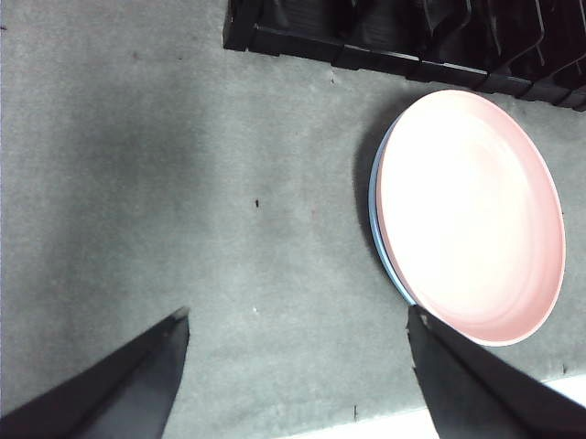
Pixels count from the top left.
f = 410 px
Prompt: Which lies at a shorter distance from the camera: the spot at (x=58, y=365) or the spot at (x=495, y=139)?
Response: The spot at (x=58, y=365).

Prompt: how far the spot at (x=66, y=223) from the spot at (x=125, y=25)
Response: 13.6 centimeters.

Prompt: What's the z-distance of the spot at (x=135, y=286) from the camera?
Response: 24.6 centimeters.

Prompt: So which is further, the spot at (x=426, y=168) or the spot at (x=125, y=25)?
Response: The spot at (x=426, y=168).

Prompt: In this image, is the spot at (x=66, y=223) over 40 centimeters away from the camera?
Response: No.

